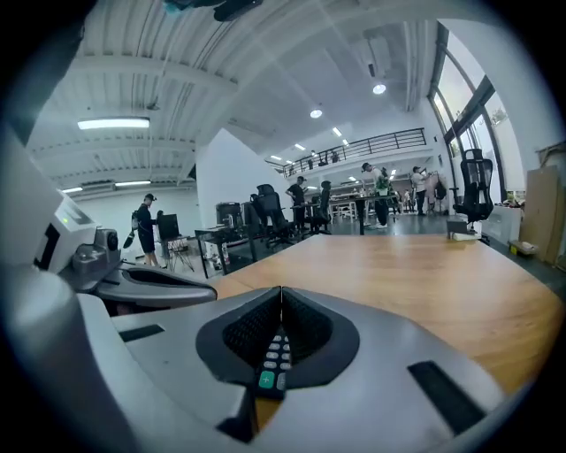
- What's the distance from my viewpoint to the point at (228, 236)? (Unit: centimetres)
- It's 144.8 cm away.
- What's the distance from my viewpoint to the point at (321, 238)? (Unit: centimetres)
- It's 89.7 cm away.
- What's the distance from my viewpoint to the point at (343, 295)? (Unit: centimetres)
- It's 28.6 cm away.
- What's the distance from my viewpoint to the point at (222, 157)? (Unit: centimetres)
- It's 315.0 cm away.
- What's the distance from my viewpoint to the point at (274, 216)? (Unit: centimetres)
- It's 213.2 cm away.
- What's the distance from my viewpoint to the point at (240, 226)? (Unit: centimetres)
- It's 158.7 cm away.
